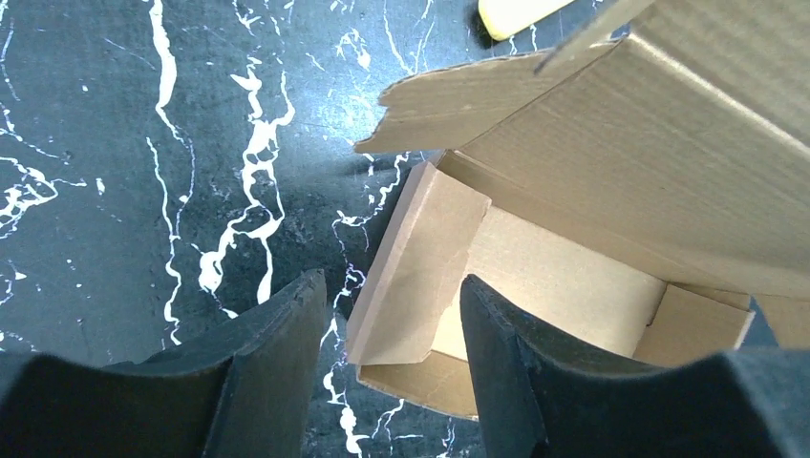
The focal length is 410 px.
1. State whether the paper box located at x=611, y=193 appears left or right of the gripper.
Right
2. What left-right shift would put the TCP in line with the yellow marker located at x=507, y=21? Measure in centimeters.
5.6 centimeters to the right
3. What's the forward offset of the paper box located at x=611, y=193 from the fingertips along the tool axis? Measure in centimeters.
2.8 centimeters
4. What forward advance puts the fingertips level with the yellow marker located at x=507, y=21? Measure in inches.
4.9 inches
